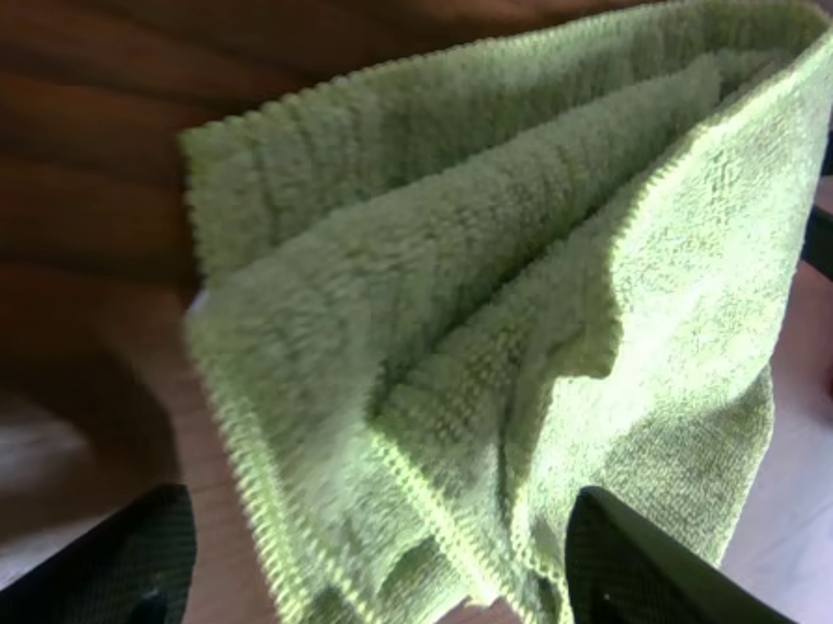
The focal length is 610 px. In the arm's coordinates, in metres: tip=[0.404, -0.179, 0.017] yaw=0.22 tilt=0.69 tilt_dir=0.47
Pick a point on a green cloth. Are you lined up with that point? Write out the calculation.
Green cloth: at (502, 217)
Where the gripper would land if lowered straight down: (352, 502)
Error right in the picture ≈ 0.029 m
Error up in the picture ≈ 0.045 m
Picture right, in the arm's axes = (cos(yaw), sin(yaw)) = (cos(0.22), sin(0.22)) = (0.976, 0.218)
Picture up, in the arm's axes = (-sin(yaw), cos(yaw)) = (-0.218, 0.976)
Move = error right × picture right + error up × picture up = 0.029 × (0.976, 0.218) + 0.045 × (-0.218, 0.976) = (0.018, 0.050) m
Target = tip + move = (0.404, -0.179) + (0.018, 0.050) = (0.422, -0.129) m
Distance to move = √(0.018² + 0.050²) = 0.053 m
Lined up (within 0.02 m)? 0.053 ≥ 0.02, so no
